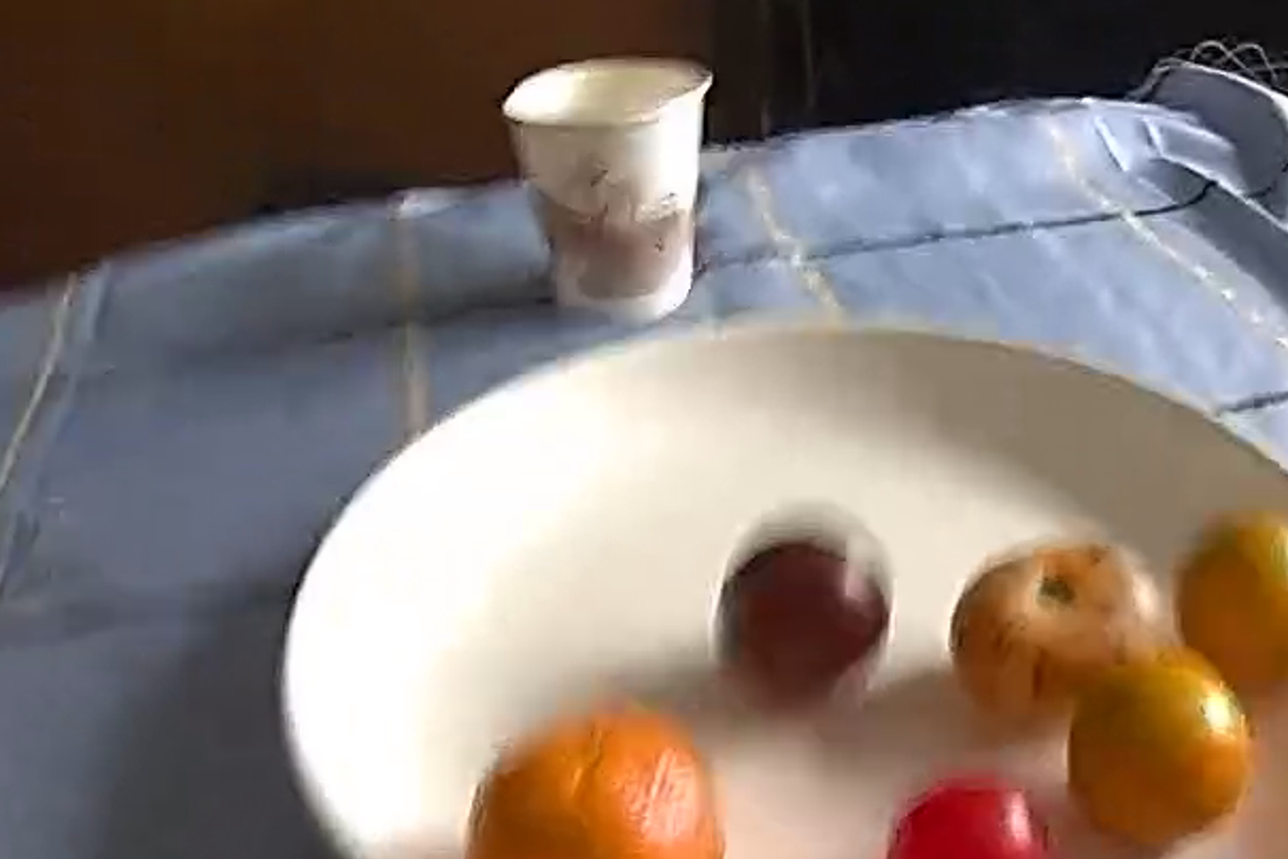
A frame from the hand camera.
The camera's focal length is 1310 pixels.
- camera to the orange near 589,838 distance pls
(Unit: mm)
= 222
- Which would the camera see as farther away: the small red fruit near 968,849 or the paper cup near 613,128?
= paper cup
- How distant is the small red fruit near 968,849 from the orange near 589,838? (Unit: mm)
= 69
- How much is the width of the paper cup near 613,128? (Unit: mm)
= 62
